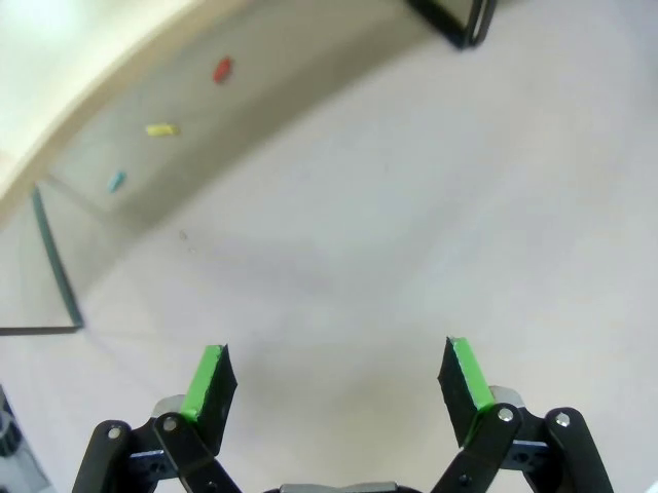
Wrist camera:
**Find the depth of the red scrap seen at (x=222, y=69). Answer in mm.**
284 millimeters

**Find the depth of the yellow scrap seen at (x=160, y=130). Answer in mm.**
287 millimeters

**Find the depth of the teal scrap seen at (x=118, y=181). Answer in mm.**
289 millimeters

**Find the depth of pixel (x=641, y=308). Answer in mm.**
222 millimeters

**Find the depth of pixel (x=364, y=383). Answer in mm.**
248 millimeters

